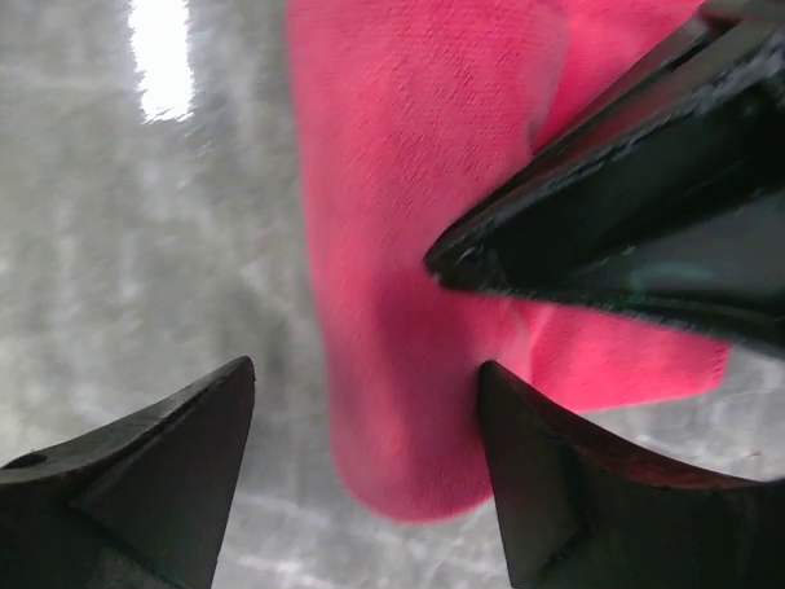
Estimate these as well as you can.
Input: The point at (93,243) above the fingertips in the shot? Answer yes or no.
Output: Yes.
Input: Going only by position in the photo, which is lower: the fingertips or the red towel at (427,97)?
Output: The fingertips.
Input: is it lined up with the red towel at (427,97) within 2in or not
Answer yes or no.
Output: No.
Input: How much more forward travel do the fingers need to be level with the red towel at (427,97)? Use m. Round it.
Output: 0.03
